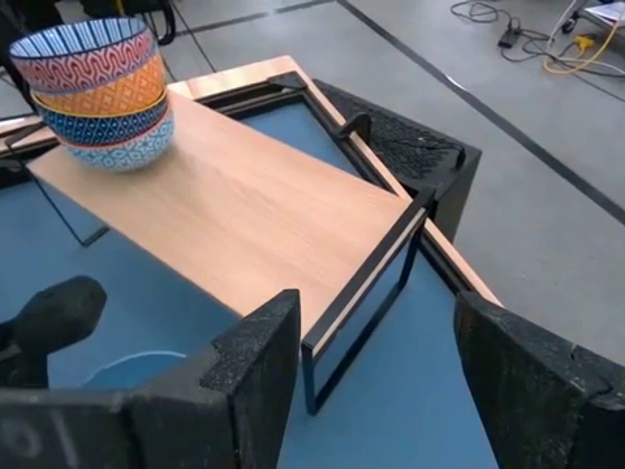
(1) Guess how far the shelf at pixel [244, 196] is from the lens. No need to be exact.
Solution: 44 cm
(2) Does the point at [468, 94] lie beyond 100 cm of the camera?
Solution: yes
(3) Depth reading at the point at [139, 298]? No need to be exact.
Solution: 56 cm
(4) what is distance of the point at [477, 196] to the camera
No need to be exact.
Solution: 199 cm
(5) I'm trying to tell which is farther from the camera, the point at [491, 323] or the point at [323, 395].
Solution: the point at [323, 395]
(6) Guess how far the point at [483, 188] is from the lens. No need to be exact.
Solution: 202 cm
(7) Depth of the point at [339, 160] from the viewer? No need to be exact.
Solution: 73 cm
